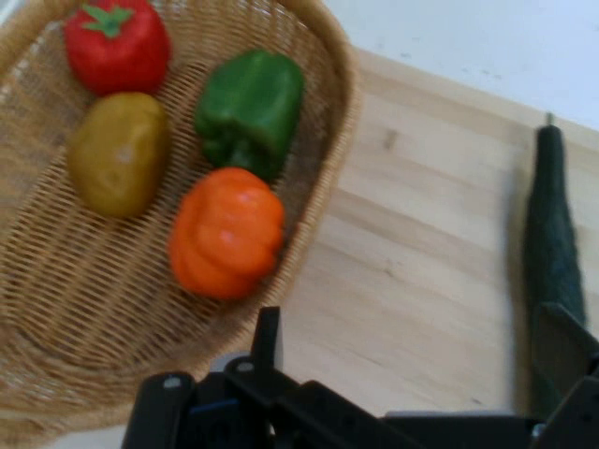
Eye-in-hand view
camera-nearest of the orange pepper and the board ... The orange pepper
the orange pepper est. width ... 6.9 centimeters
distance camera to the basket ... 39.1 centimeters
